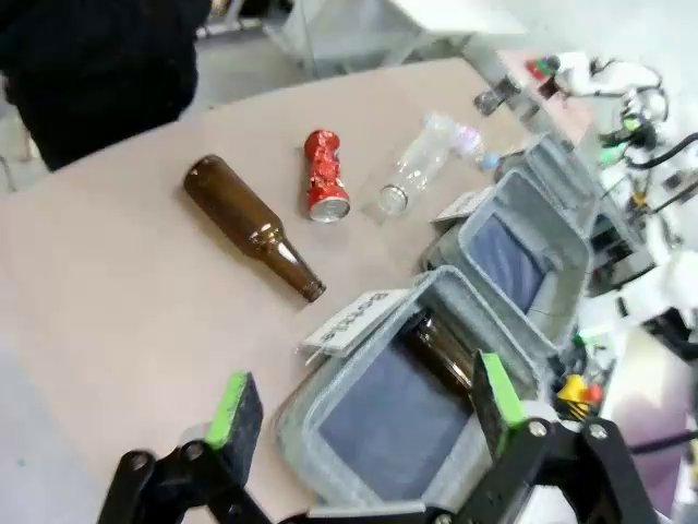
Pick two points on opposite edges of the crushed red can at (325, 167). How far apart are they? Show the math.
True size ≈ 12.5 cm
Endpoints: (323, 129), (330, 222)
Size in the image = sqrt((330 - 323)^2 + (222 - 129)^2) = 93 px
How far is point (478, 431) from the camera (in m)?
0.473
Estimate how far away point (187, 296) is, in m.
0.375
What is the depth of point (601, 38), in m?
2.402
